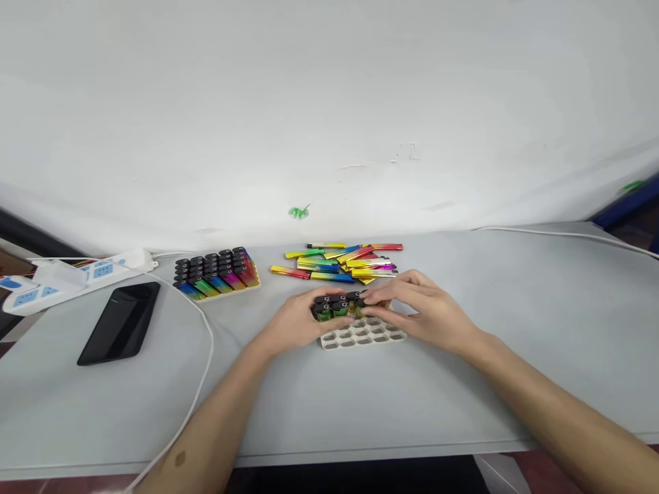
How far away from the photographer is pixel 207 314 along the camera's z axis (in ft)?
1.149

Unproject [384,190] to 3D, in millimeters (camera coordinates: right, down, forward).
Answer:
(104, -145, 436)

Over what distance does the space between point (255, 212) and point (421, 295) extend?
1.218 feet

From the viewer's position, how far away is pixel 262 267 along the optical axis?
0.422 meters

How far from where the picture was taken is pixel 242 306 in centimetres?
35.8

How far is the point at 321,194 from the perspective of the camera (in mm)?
432

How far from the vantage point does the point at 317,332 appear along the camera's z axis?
268 millimetres

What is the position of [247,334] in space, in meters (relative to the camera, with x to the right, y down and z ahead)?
(-0.127, 0.179, 0.327)

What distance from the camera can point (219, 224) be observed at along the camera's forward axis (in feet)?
1.511

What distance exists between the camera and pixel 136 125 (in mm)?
397

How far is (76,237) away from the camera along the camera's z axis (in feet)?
1.460

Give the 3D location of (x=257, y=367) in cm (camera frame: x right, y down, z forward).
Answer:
(-8.3, 18.3, 24.4)

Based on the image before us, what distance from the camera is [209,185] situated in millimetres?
438
